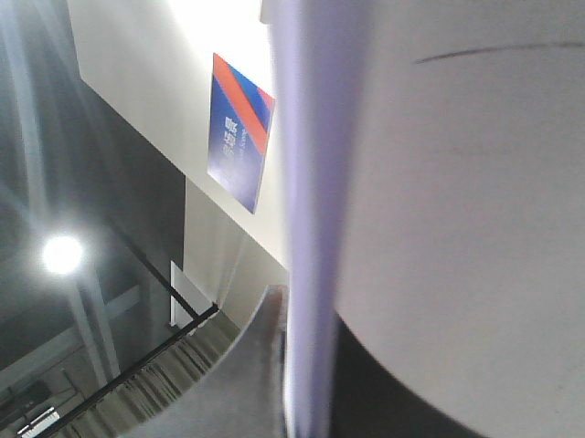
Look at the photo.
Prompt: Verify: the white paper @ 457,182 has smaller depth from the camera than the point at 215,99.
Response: yes

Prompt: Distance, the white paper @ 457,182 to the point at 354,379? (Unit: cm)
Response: 25.4 cm

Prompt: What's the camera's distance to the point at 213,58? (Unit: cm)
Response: 152.5 cm

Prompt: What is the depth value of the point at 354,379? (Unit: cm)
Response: 7.5 cm

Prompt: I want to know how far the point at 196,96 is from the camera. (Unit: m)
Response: 1.695 m

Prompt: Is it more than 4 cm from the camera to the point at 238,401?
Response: yes

